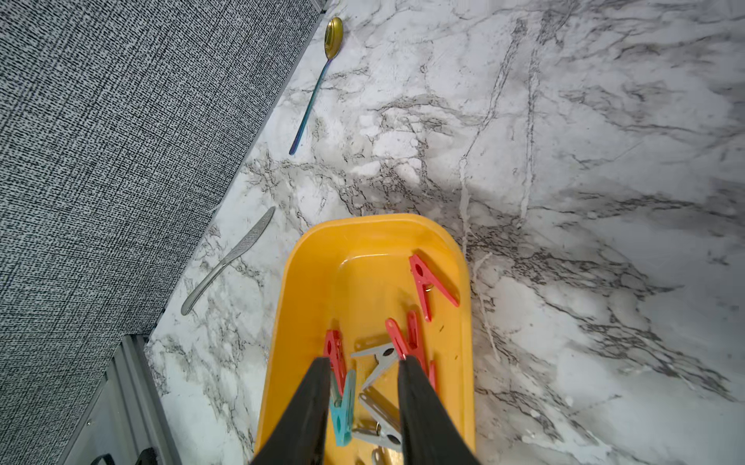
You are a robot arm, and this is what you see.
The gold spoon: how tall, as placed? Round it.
2 cm.
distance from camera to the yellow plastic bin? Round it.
28 cm.
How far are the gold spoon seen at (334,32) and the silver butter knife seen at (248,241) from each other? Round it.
32 cm.
